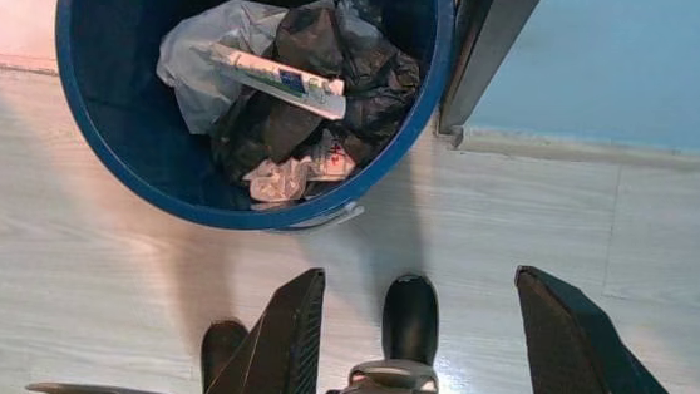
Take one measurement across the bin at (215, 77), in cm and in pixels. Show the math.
Actual size ~ 28.3 cm
Edges: (60, 77), (445, 77)
Size in the image = 445 - 60 = 385 px
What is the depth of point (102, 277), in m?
0.66
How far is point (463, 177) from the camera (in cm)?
63.7
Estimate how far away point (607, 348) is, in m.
0.08
